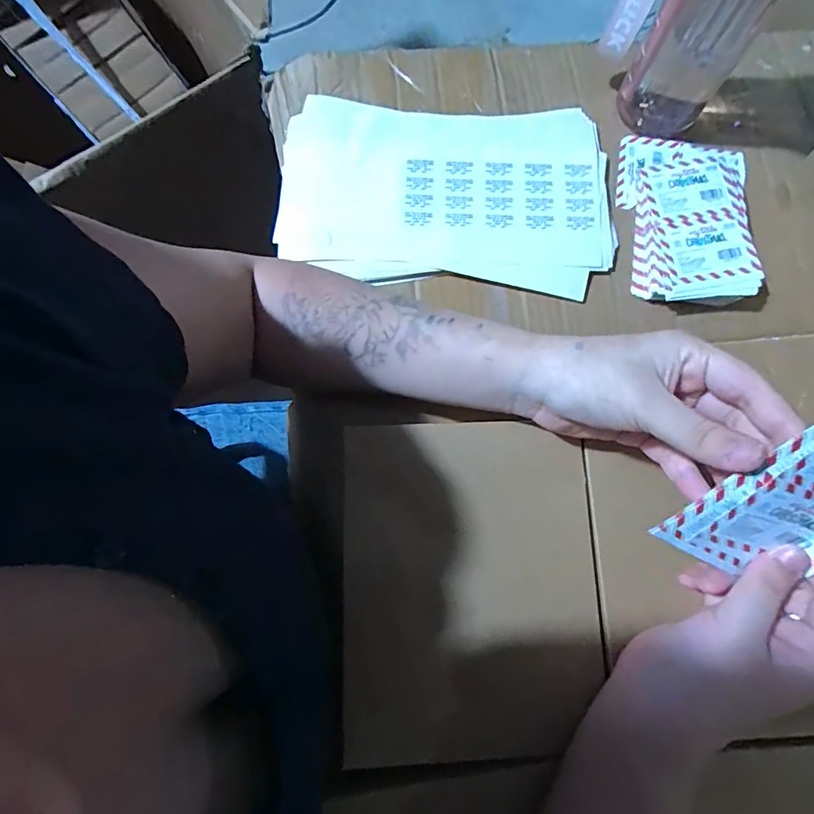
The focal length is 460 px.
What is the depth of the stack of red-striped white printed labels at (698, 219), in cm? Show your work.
Endpoints: (687, 143), (687, 302)
Real size ≈ 13.0 cm
Size in the image = 302 - 143 = 159 px
Depth = focal length * real size / size in the image = 460 * 13.0 / 159 = 37.6 cm
